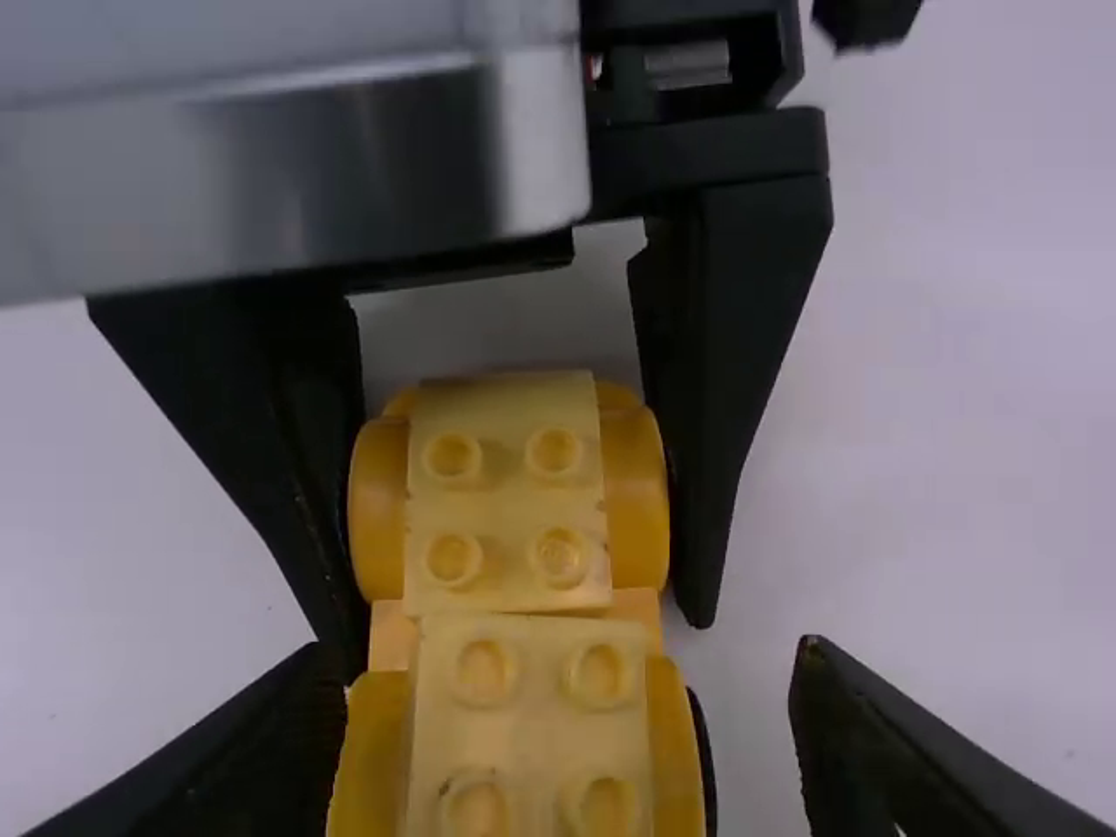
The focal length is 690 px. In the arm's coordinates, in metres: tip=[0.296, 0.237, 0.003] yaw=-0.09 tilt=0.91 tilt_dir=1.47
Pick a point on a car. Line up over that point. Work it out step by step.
Car: pixel (532, 707)
Spot straight below the gripper: (565, 678)
Error right in the picture ≈ -0.004 m
Error up in the picture ≈ -0.003 m
Picture right, in the arm's axes = (cos(yaw), sin(yaw)) = (cos(-0.09), sin(-0.09)) = (0.996, -0.090)
Picture up, in the arm's axes = (-sin(yaw), cos(yaw)) = (0.090, 0.996)
Move = error right · picture right + error up · picture up = -0.004 · (0.996, -0.090) + (-0.003) · (0.090, 0.996) = (-0.004, -0.003) m
Target = tip + move = (0.296, 0.237) + (-0.004, -0.003) = (0.292, 0.234) m
Distance to move = √((-0.004)² + (-0.003)²) = 0.005 m
Lined up to begin with (within 0.02 m)? 0.005 < 0.02, so yes
